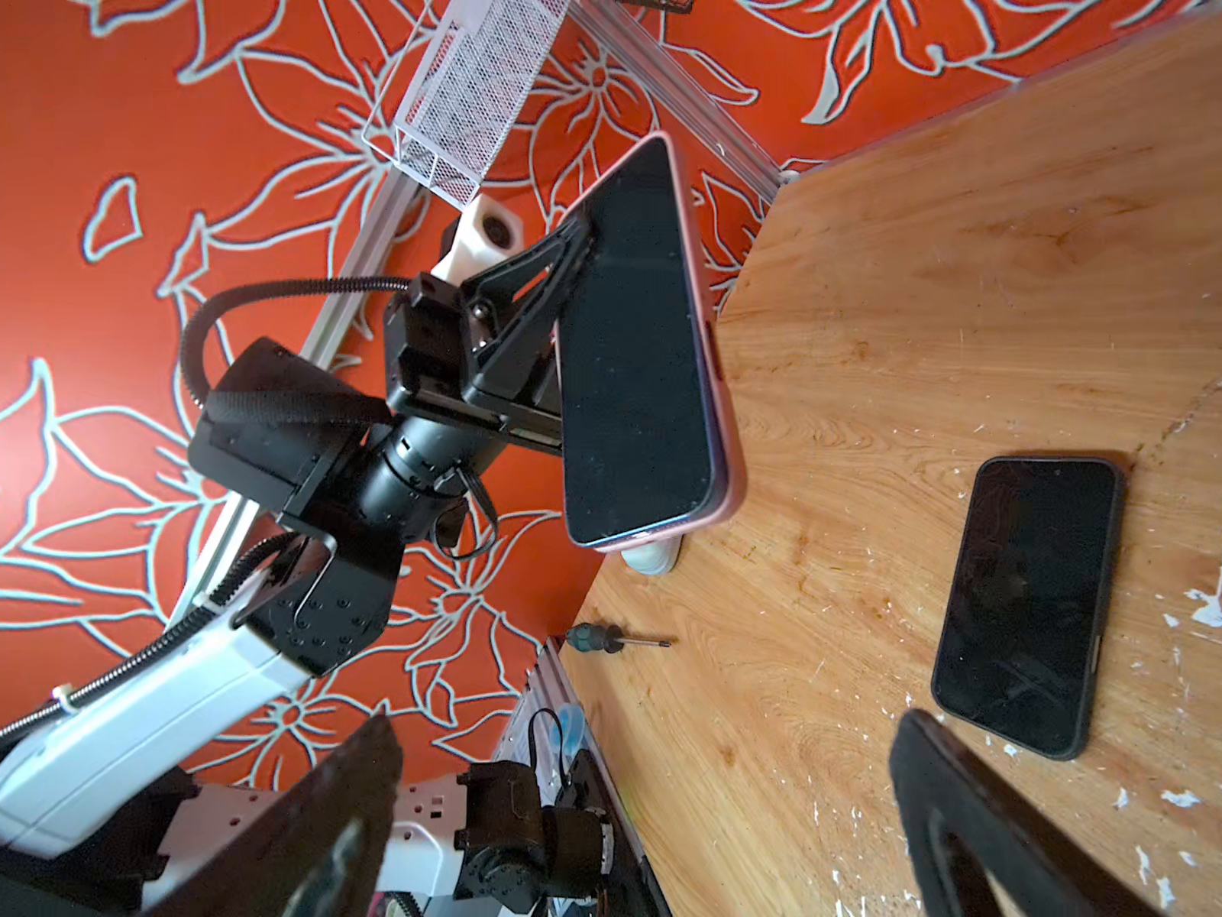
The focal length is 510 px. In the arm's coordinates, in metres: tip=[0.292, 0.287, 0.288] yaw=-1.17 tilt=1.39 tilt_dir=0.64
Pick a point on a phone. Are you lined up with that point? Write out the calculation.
Phone: at (1040, 542)
Going straight down, the gripper lands at: (1189, 900)
Offset right in the picture ≈ 0.025 m (as if seen from straight overhead; perspective puts the point's pixel left of the landing spot)
Offset up in the picture ≈ 0.146 m
Picture right, in the arm's axes = (cos(yaw), sin(yaw)) = (cos(-1.17), sin(-1.17)) = (0.390, -0.921)
Picture up, in the arm's axes = (-sin(yaw), cos(yaw)) = (0.921, 0.390)
Move = offset right * picture right + offset up * picture up = 0.025 * (0.390, -0.921) + 0.146 * (0.921, 0.390) = (0.144, 0.034) m
Goal = tip + move = (0.292, 0.287) + (0.144, 0.034) = (0.436, 0.321) m
Distance to move = sqrt(0.144^2 + 0.034^2) = 0.148 m
Lined up (within 0.02 m)? 0.148 >= 0.02, so no
